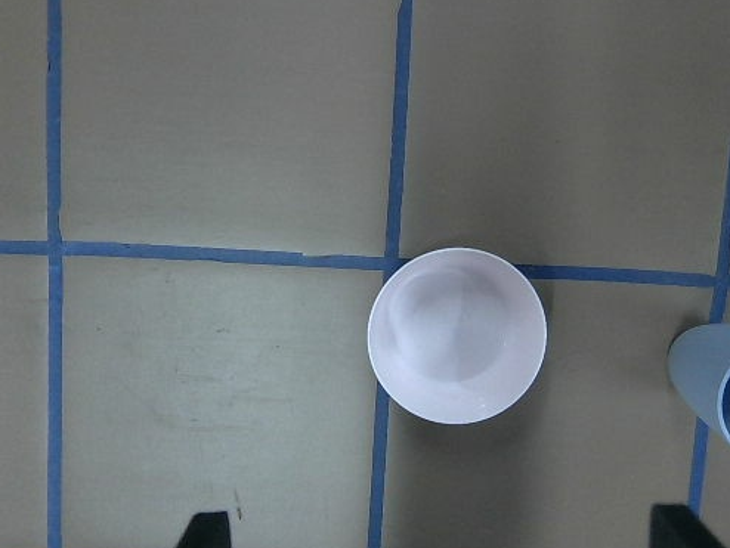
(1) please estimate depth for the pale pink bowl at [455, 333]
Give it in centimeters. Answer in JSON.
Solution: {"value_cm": 49.7}
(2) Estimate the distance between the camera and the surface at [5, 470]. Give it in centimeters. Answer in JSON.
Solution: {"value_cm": 51.8}
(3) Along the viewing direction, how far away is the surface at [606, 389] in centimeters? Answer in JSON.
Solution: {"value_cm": 50.2}
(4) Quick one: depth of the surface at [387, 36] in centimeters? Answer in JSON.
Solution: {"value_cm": 47.6}
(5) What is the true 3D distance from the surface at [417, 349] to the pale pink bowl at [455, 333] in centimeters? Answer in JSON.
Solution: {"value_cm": 3.1}
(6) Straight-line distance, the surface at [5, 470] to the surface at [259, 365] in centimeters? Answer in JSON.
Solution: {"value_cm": 20.8}
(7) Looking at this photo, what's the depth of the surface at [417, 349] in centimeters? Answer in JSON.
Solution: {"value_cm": 50.0}
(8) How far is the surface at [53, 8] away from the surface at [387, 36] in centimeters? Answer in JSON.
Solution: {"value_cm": 23.2}
